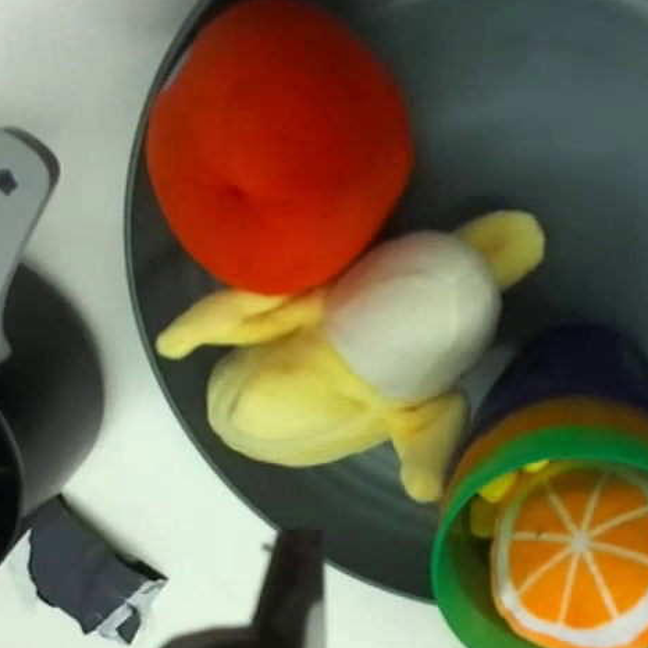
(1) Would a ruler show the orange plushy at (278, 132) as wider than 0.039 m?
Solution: yes
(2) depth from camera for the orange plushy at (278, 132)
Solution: 0.267 m, roughly.
